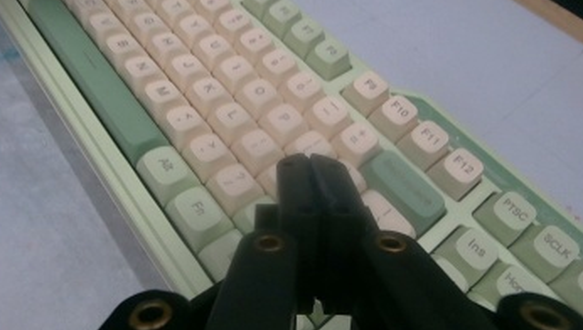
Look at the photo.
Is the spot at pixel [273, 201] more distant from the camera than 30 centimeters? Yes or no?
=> no
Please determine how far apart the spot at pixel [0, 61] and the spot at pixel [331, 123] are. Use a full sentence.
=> The spot at pixel [0, 61] and the spot at pixel [331, 123] are 18.3 centimeters apart.
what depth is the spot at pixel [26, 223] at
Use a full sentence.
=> In this image, the depth of the spot at pixel [26, 223] is roughly 14.8 centimeters.
